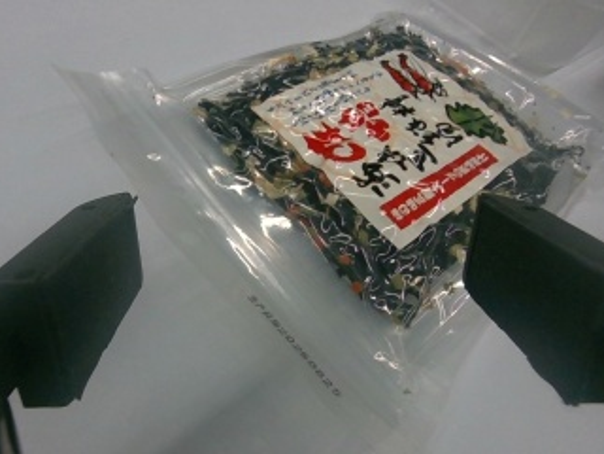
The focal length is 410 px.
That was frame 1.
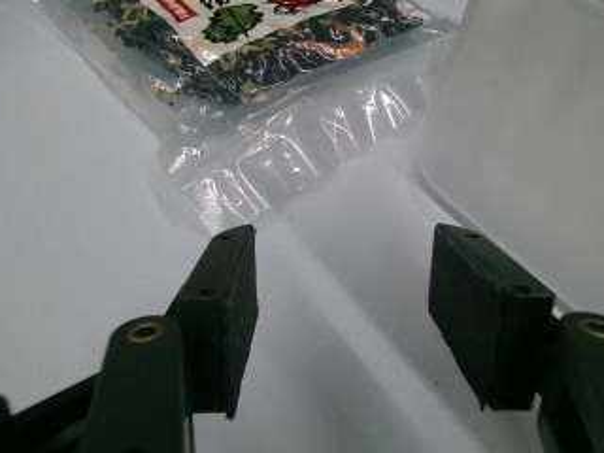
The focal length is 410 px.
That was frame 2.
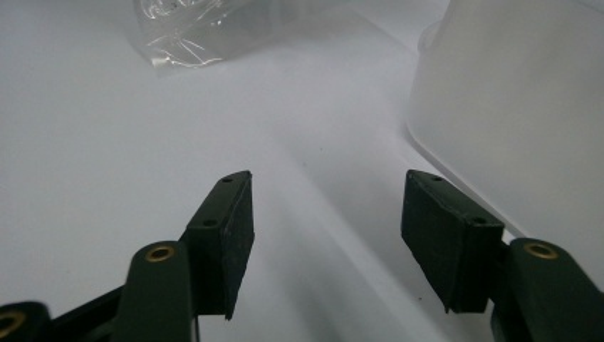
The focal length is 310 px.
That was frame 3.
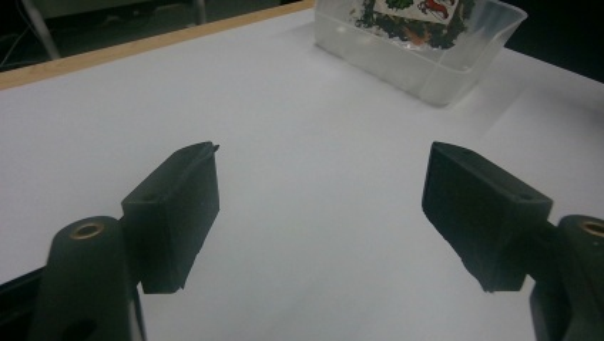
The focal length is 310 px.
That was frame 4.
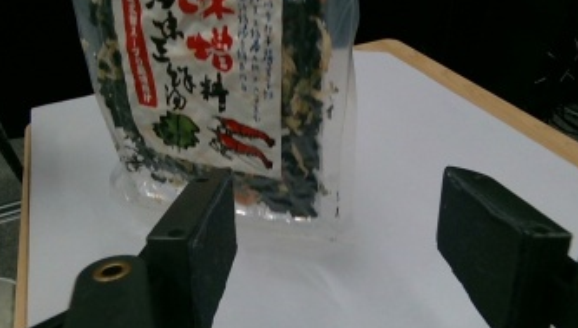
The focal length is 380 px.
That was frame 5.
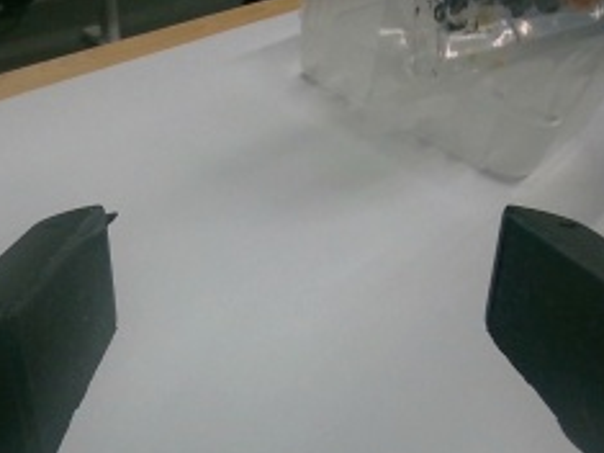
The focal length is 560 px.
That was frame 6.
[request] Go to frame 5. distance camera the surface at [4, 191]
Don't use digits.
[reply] Fifty inches.
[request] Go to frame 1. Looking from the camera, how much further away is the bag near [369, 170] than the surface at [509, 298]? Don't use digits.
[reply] Four inches.
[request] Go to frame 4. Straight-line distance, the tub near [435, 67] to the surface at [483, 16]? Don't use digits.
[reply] Five inches.
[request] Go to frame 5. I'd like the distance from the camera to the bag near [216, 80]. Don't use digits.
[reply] Nine inches.
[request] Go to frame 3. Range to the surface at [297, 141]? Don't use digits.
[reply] Seven inches.
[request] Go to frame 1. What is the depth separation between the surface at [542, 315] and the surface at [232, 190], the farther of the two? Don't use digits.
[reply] Four inches.
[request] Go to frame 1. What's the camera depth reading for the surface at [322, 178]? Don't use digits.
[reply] Seven inches.
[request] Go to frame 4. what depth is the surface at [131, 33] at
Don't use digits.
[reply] Seventy inches.
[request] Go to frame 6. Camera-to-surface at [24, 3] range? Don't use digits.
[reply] Eighty-one inches.
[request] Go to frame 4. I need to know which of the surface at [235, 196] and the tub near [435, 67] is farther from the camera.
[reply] The tub near [435, 67].
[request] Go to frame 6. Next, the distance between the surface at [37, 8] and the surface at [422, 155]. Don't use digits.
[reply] Eighty-five inches.
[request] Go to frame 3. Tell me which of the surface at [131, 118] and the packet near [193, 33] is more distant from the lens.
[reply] The packet near [193, 33].
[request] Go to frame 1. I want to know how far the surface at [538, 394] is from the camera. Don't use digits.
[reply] Six inches.
